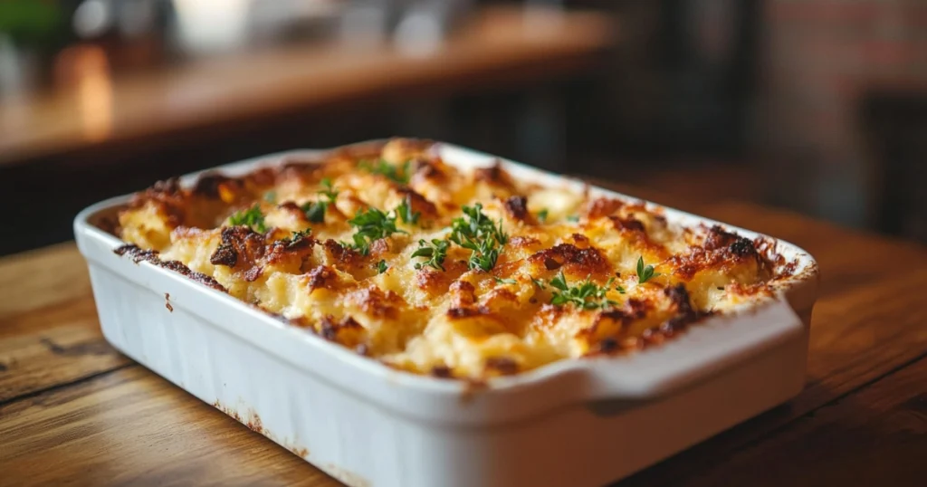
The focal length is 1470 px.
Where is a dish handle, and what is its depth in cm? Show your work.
Position in the image: (703, 357)
Opposite edges: (590, 386), (806, 329)
Size in pixels = √((806 − 590)² + (386 − 329)²) = 223 px
Actual size ≈ 8.3 cm
Distance from the camera = focal length × actual size / size in pixels = 1470 × 8.3 / 223 = 54.7 cm
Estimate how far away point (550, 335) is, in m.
0.572
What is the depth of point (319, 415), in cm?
57.3
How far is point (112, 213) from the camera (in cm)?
73.8
